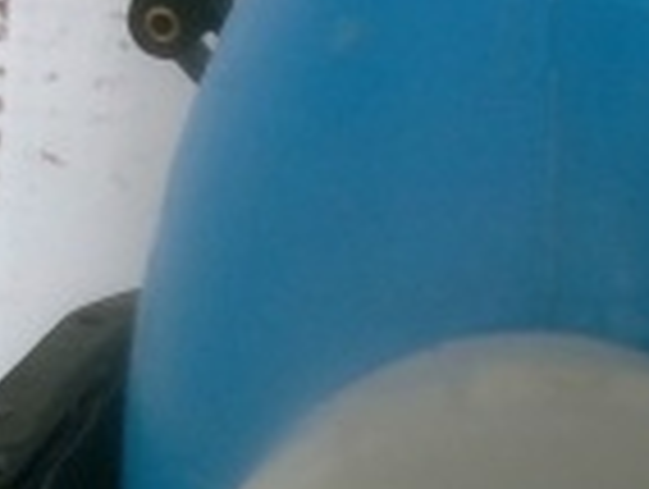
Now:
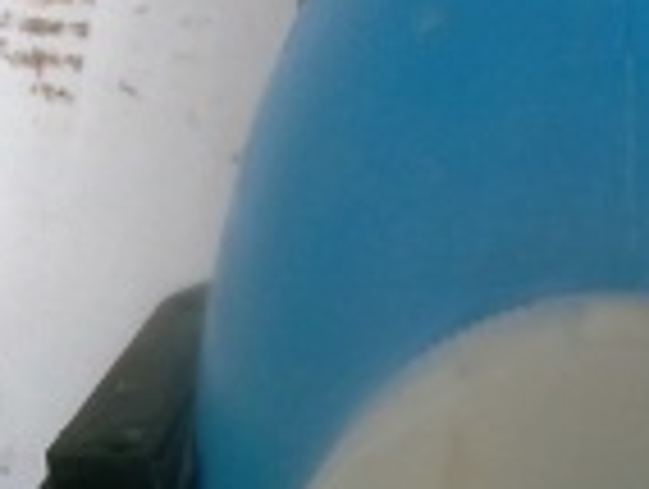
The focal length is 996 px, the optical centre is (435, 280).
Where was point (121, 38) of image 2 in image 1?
[36, 108]
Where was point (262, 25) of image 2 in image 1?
[176, 76]
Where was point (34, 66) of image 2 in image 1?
out of view
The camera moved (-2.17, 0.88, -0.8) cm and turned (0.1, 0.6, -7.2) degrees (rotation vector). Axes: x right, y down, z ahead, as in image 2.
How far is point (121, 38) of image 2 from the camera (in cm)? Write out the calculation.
Same point in image 1: (36, 108)
Lens distortion: small
With the camera's turn undone = (36, 108) rotated by (-0.1, -0.6, 7.2) degrees = (49, 60)
Parallax in x = 49 - 121 = -72 px
Pixels from centre = 49 - 435 = -386 px
Depth = (focal length · move right - pixels from centre · move ahead) / parallax = (996 · (-2.17) - (-386) · (-0.8)) / (-72) = (-2161.32 - 308.8) / (-72) = -2470.12 / (-72) = 34.3 cm
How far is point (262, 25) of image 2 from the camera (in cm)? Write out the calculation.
Same point in image 1: (176, 76)
Lens distortion: small
With the camera's turn undone = (176, 76) rotated by (-0.1, -0.6, 7.2) degrees = (193, 46)
Parallax in x = 193 - 262 = -69 px
Pixels from centre = 193 - 435 = -242 px
Depth = (focal length · move right - pixels from centre · move ahead) / parallax = (996 · (-2.17) - (-242) · (-0.8)) / (-69) = (-2161.32 - 193.6) / (-69) = -2354.92 / (-69) = 34.1 cm
